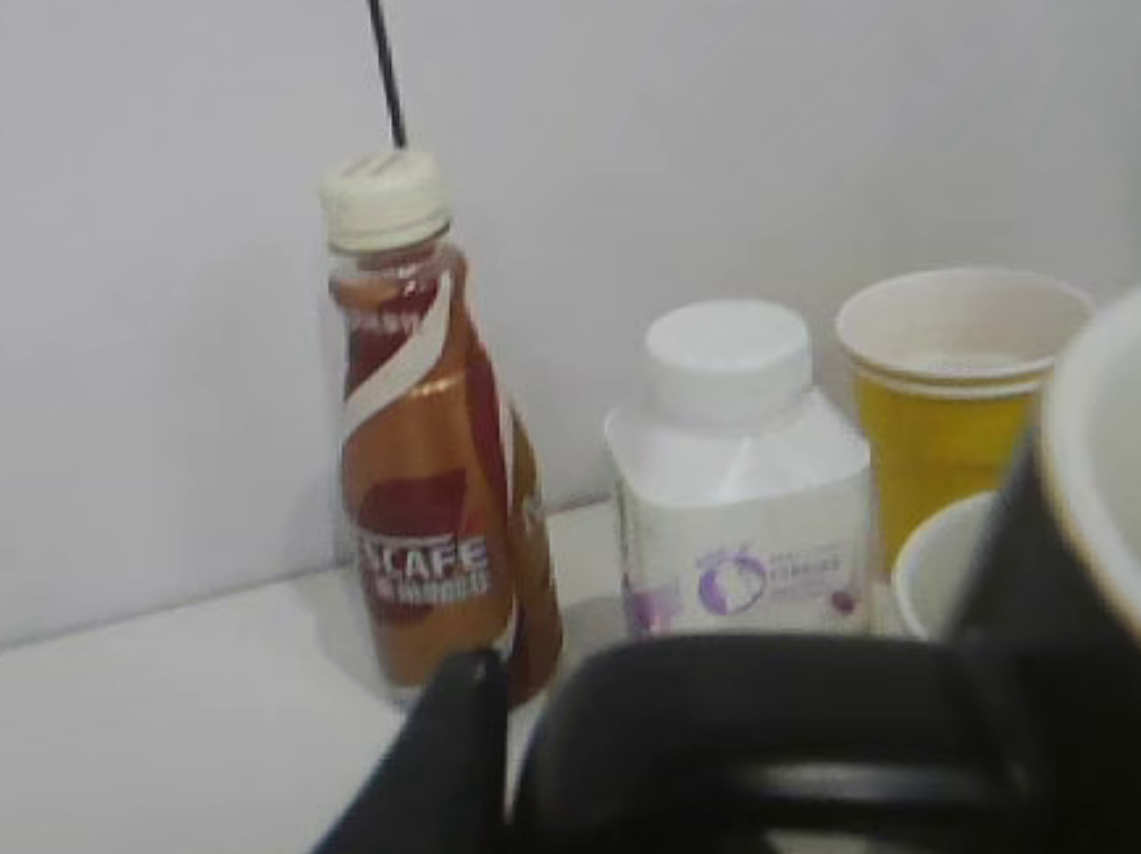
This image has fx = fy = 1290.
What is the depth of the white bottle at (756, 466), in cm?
29.8
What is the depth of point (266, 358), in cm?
42.9
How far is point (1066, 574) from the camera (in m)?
0.074
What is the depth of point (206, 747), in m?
0.383
